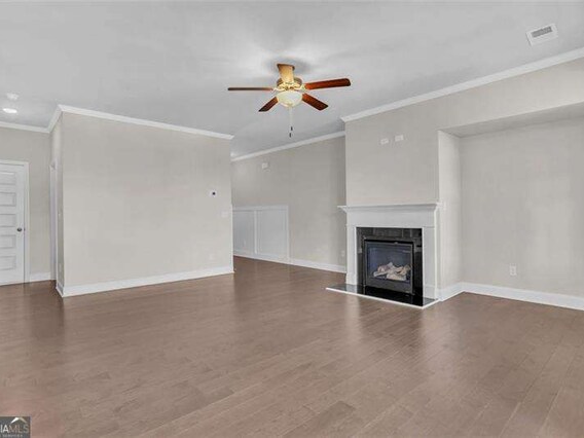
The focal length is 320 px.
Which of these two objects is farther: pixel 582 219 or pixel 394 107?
pixel 394 107

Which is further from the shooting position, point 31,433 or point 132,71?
point 132,71

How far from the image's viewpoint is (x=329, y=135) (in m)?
6.60

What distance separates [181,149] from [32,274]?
3.46m

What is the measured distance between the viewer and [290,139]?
7059 millimetres

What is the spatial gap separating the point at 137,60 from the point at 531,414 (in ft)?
14.2

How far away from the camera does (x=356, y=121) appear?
5192 millimetres

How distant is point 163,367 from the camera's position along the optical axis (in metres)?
2.47

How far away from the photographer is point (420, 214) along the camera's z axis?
435cm

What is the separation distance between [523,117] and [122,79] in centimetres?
474

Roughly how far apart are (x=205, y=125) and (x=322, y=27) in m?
3.57

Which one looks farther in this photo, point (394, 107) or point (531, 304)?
point (394, 107)

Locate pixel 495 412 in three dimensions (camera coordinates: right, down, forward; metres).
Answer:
(1.18, 1.13, 1.84)

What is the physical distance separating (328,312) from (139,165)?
397 cm

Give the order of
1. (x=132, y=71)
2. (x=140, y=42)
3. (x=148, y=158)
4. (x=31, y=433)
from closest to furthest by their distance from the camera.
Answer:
(x=31, y=433), (x=140, y=42), (x=132, y=71), (x=148, y=158)

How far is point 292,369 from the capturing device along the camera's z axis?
2.39 m

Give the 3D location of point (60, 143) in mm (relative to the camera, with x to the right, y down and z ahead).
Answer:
(-3482, -1137, 4827)

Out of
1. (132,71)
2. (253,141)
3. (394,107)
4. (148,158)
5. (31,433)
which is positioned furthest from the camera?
(253,141)

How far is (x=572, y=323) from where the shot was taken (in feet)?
10.7

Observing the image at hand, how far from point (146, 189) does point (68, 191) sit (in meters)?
1.11

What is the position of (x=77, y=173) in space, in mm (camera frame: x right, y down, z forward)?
(-3212, -688, 4813)

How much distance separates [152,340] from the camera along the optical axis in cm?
301

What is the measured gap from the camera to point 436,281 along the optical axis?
4.24 meters
